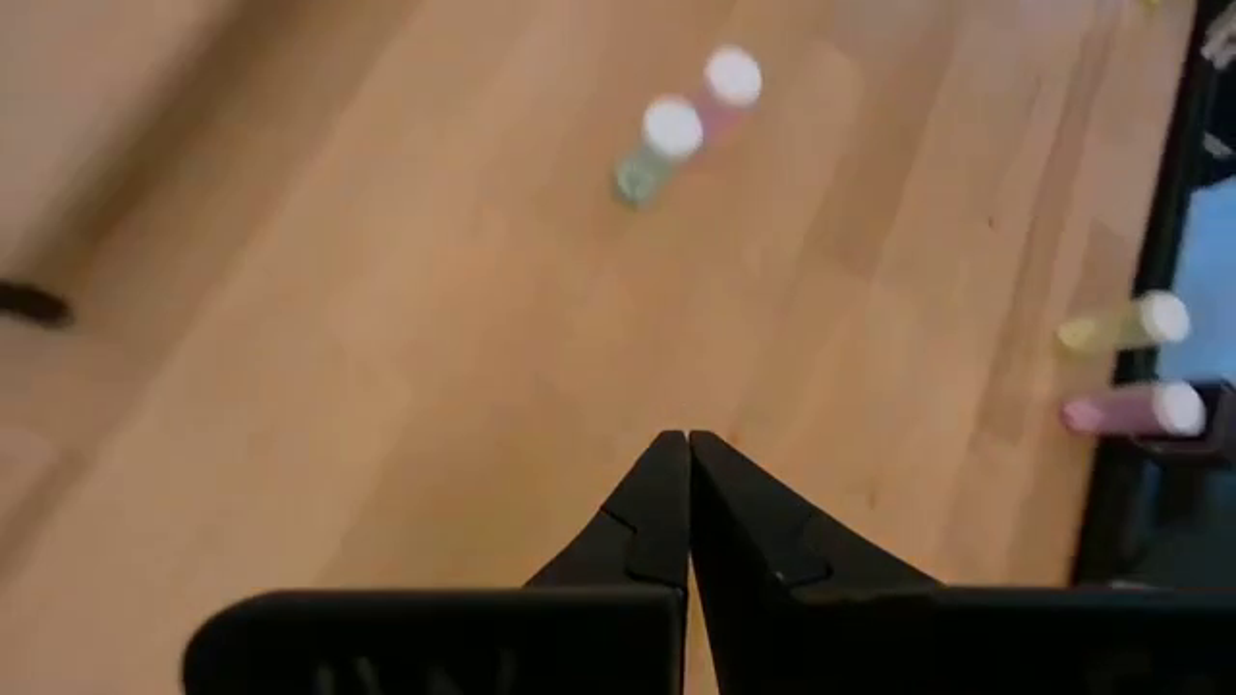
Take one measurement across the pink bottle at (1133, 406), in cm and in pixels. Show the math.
Actual span ≈ 2.8 cm
Opposite edges: (1133, 385), (1133, 435)
Apparent span = 435 - 385 = 50 px
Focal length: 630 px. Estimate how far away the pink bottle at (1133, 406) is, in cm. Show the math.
Depth = focal length × actual span / apparent span = 630 × 2.8 / 50 = 35.3 cm
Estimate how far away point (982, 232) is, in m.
0.392
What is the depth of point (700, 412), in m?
0.319
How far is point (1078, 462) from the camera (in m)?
0.387
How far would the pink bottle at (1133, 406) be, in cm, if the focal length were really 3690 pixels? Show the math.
Depth = focal length × actual span / apparent span = 3690 × 2.8 / 50 = 206.6 cm
